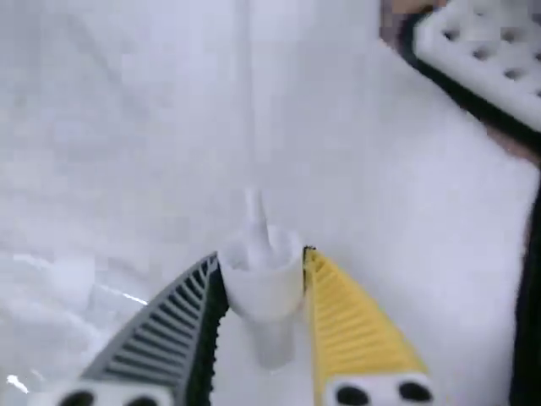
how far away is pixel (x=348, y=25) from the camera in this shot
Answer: 14.2 cm.
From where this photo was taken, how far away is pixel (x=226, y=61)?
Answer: 15.1 cm.
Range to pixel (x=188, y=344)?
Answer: 8.8 cm.
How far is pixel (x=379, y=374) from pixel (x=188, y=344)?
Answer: 4.3 cm.
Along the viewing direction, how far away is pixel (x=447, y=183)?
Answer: 14.9 cm.
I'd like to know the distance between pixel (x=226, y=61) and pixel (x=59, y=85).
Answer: 7.0 cm.
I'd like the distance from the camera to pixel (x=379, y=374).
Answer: 8.1 cm.
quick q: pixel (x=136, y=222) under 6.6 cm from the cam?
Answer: No.
